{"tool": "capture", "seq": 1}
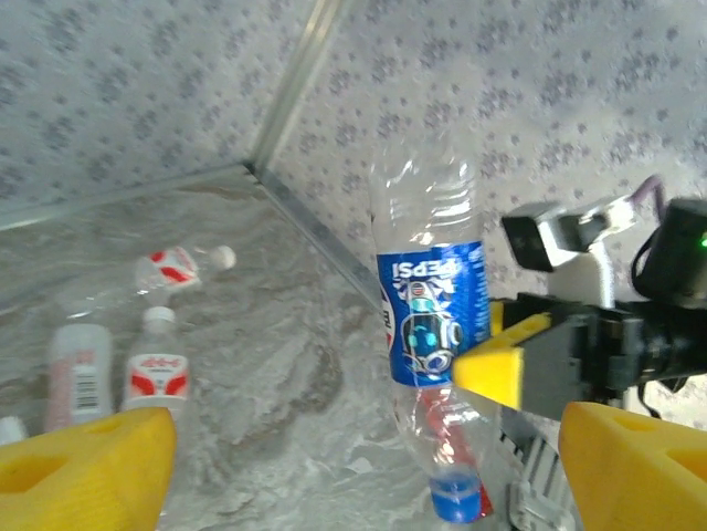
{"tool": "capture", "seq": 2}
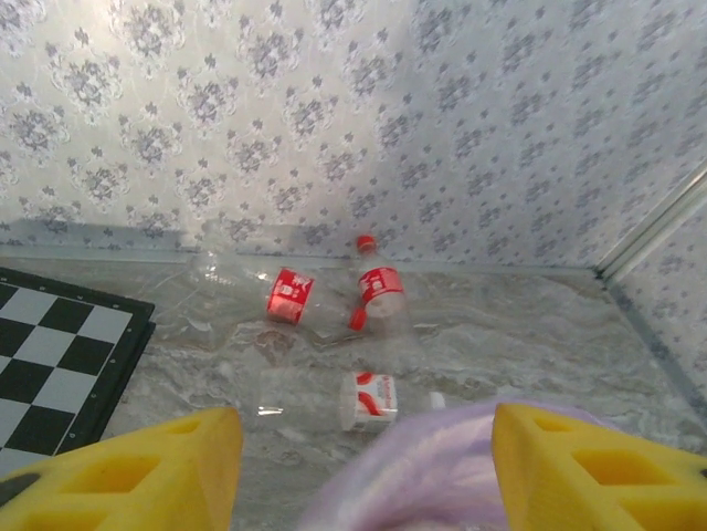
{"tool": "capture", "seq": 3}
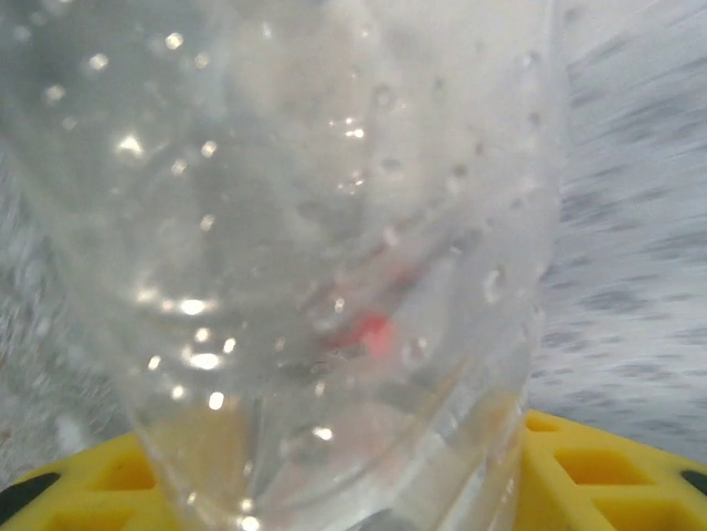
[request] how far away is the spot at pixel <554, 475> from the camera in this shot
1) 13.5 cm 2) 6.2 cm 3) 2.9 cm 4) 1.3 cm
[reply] 2
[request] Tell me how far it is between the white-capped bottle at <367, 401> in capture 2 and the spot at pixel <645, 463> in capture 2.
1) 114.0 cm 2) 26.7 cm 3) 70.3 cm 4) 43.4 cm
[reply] 4
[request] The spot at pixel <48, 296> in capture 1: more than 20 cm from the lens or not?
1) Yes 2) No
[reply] 1
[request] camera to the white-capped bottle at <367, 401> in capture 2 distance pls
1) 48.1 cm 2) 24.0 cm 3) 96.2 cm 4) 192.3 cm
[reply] 1
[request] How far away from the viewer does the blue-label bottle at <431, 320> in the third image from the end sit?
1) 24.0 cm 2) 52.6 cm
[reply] 1
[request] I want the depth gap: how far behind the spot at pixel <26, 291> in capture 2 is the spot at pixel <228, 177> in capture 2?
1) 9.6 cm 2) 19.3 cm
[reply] 1
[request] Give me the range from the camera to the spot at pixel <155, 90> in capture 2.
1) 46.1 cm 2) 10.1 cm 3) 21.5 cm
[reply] 1
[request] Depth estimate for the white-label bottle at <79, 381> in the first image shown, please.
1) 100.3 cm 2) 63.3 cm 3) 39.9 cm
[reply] 3
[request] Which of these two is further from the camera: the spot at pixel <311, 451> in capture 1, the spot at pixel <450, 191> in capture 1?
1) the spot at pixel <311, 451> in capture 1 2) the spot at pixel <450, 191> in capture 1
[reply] 1
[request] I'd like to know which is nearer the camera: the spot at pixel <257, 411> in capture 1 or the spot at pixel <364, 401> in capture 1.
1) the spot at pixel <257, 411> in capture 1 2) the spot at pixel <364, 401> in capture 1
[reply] 1
